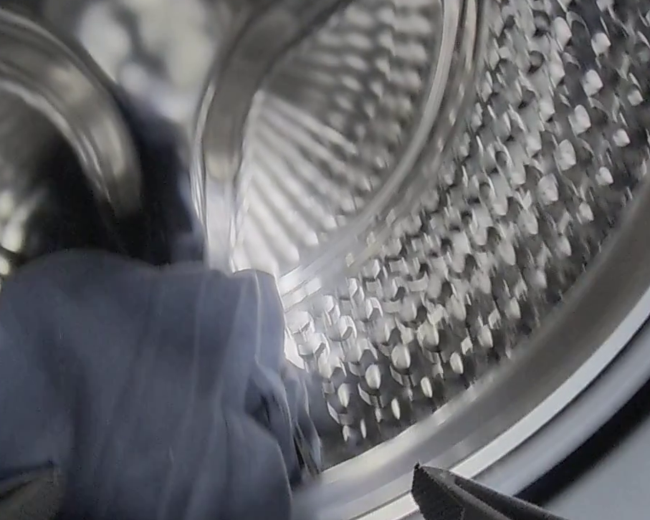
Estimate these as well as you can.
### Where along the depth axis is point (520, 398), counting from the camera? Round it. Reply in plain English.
The depth of point (520, 398) is 13 centimeters.

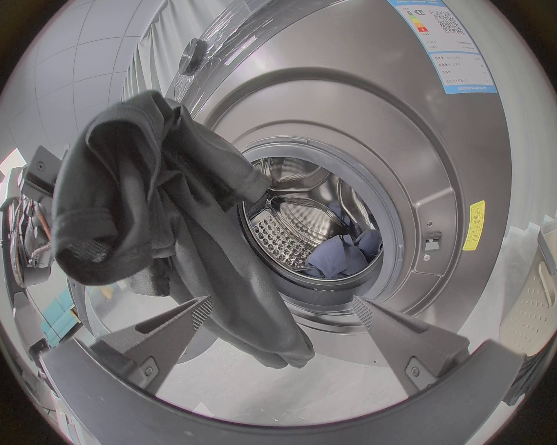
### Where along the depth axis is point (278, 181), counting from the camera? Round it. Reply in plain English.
The depth of point (278, 181) is 53 centimeters.

